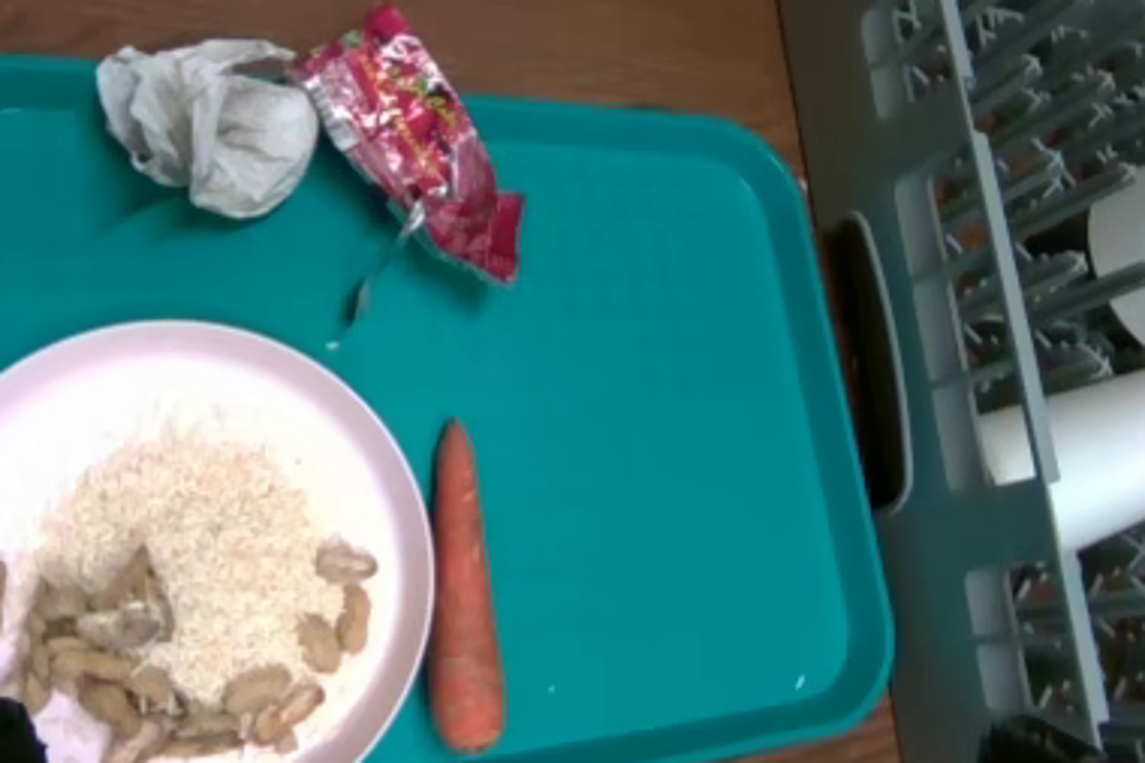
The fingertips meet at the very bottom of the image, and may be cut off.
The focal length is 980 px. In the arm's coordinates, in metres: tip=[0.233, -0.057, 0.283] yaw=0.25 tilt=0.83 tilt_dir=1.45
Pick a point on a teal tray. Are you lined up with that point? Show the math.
Teal tray: pixel (634, 375)
Spot straight below the gripper: (211, 716)
Error right in the picture ≈ 0.177 m
Error up in the picture ≈ 0.155 m
Picture right, in the arm's axes = (cos(yaw), sin(yaw)) = (cos(0.25), sin(0.25)) = (0.969, 0.247)
Picture up, in the arm's axes = (-sin(yaw), cos(yaw)) = (-0.247, 0.969)
Move = error right × picture right + error up × picture up = 0.177 × (0.969, 0.247) + 0.155 × (-0.247, 0.969) = (0.133, 0.194) m
Goal = tip + move = (0.233, -0.057) + (0.133, 0.194) = (0.366, 0.137) m
Distance to move = √(0.133² + 0.194²) = 0.235 m
Lined up (within 0.02 m)? 0.235 ≥ 0.02, so no
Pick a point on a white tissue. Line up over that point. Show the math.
White tissue: pixel (212, 128)
Spot straight below the gripper: (211, 716)
Error right in the picture ≈ -0.025 m
Error up in the picture ≈ 0.206 m
Picture right, in the arm's axes = (cos(yaw), sin(yaw)) = (cos(0.25), sin(0.25)) = (0.969, 0.247)
Picture up, in the arm's axes = (-sin(yaw), cos(yaw)) = (-0.247, 0.969)
Move = error right × picture right + error up × picture up = -0.025 × (0.969, 0.247) + 0.206 × (-0.247, 0.969) = (-0.075, 0.193) m
Goal = tip + move = (0.233, -0.057) + (-0.075, 0.193) = (0.158, 0.136) m
Distance to move = √((-0.075)² + 0.193²) = 0.207 m
Already lined up (within 0.02 m)? 0.207 ≥ 0.02, so no
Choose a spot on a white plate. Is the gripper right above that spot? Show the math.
White plate: pixel (49, 417)
Spot straight below the gripper: (211, 716)
Error right in the picture ≈ -0.067 m
Error up in the picture ≈ 0.102 m
Picture right, in the arm's axes = (cos(yaw), sin(yaw)) = (cos(0.25), sin(0.25)) = (0.969, 0.247)
Picture up, in the arm's axes = (-sin(yaw), cos(yaw)) = (-0.247, 0.969)
Move = error right × picture right + error up × picture up = -0.067 × (0.969, 0.247) + 0.102 × (-0.247, 0.969) = (-0.090, 0.082) m
Goal = tip + move = (0.233, -0.057) + (-0.090, 0.082) = (0.143, 0.025) m
Distance to move = √((-0.090)² + 0.082²) = 0.122 m
Lined up (within 0.02 m)? 0.122 ≥ 0.02, so no
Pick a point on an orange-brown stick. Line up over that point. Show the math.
Orange-brown stick: pixel (465, 661)
Spot straight below the gripper: (211, 716)
Error right in the picture ≈ 0.090 m
Error up in the picture ≈ 0.021 m
Picture right, in the arm's axes = (cos(yaw), sin(yaw)) = (cos(0.25), sin(0.25)) = (0.969, 0.247)
Picture up, in the arm's axes = (-sin(yaw), cos(yaw)) = (-0.247, 0.969)
Move = error right × picture right + error up × picture up = 0.090 × (0.969, 0.247) + 0.021 × (-0.247, 0.969) = (0.082, 0.043) m
Goal = tip + move = (0.233, -0.057) + (0.082, 0.043) = (0.315, -0.014) m
Distance to move = √(0.082² + 0.043²) = 0.093 m
Already lined up (within 0.02 m)? 0.093 ≥ 0.02, so no
